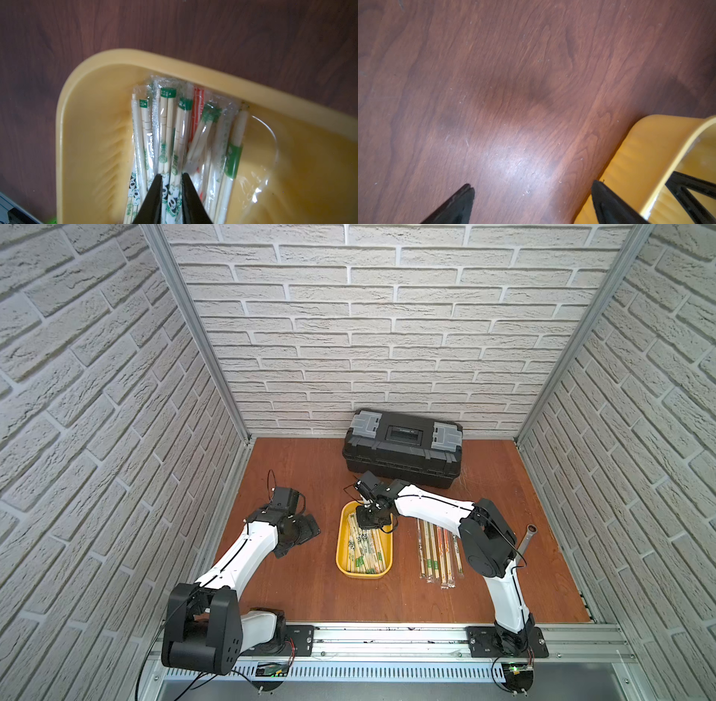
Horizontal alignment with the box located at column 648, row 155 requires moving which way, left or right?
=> Right.
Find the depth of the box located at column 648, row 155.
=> Around 13.9 centimeters.
